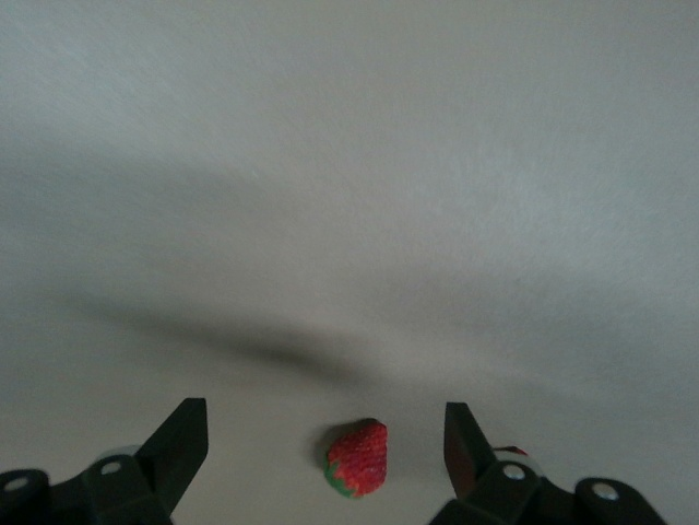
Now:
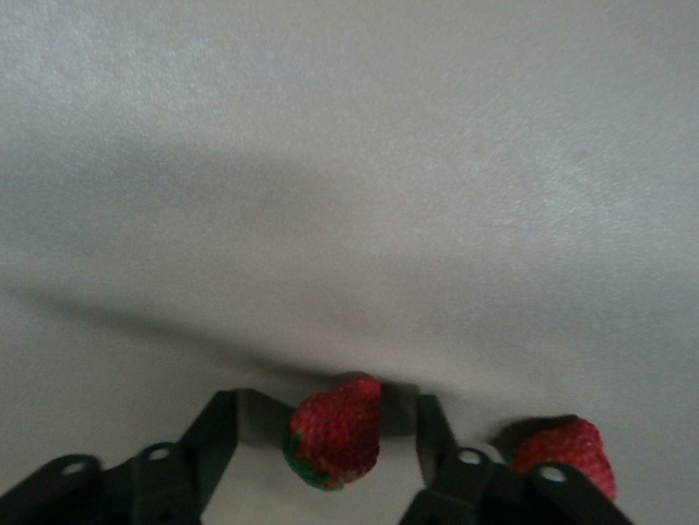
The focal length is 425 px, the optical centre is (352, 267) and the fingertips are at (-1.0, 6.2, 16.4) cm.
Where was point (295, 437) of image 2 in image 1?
[333, 464]
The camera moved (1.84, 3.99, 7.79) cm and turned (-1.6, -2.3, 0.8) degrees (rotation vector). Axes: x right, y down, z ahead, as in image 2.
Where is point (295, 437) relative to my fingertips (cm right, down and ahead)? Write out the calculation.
Match in image 1: (333, 464)
Lens distortion: small
Without the rotation = (333, 464) rotated by (1.6, 2.3, -0.8) degrees = (353, 450)
Shift in x = 353 - 295 = 58 px
Pixels from centre = 353 - 352 = 1 px
Depth = (focal length * move right - pixels from centre * move ahead) / shift = (425 * 1.84 - 1 * 7.79) / 58 = (782 - 7.79) / 58 = 774.21 / 58 = 13.3 cm
Right of the camera = (x - centre x) * depth / focal length = (295 - 352) * 13.3 / 425 = -1.8 cm
Down from the camera = (y - centre y) * depth / focal length = (437 - 267) * 13.3 / 425 = 5.3 cm
Offset = (right, down, depth) - fingertips = (-1.8, 5.3, 13.3) - (-1.0, 6.2, 16.4) = (-0.8, -0.9, -3.1) cm
Is that point where the fingertips would close? maybe
